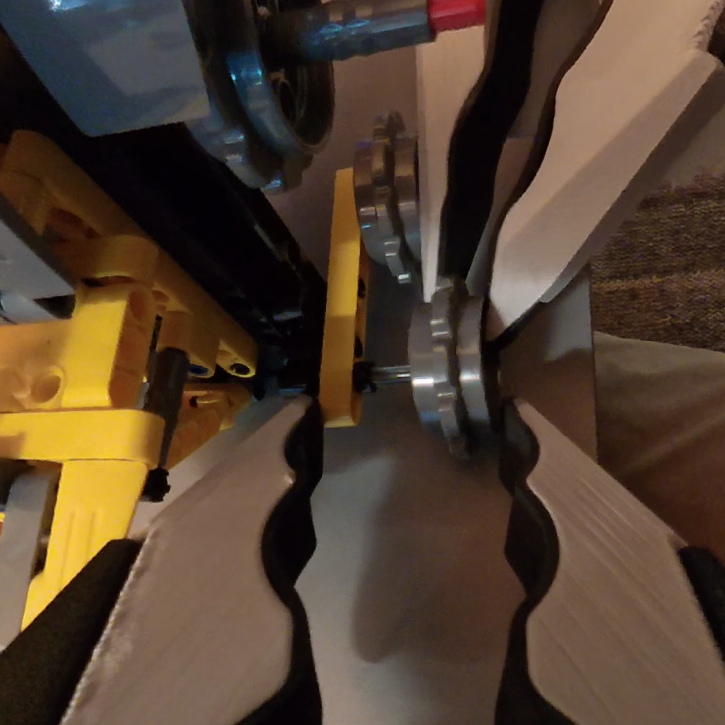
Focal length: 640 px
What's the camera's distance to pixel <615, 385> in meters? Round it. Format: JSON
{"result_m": 0.32}
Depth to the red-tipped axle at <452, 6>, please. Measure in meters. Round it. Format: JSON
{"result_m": 0.10}
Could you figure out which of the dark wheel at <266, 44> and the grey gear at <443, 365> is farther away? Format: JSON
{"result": "grey gear"}
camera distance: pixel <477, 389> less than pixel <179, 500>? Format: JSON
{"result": false}
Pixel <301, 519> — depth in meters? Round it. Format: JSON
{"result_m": 0.10}
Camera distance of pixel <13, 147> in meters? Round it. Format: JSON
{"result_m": 0.10}
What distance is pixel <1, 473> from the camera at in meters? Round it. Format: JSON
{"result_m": 0.10}
